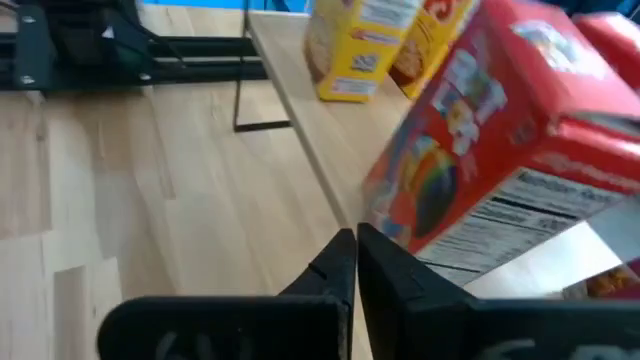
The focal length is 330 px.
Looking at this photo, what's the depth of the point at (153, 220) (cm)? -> 30.8
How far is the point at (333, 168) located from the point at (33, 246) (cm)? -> 26.0
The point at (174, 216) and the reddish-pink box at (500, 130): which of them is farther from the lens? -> point at (174, 216)
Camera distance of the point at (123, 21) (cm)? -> 37.4
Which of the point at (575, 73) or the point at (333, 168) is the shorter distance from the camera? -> point at (575, 73)
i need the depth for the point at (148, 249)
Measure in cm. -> 29.0
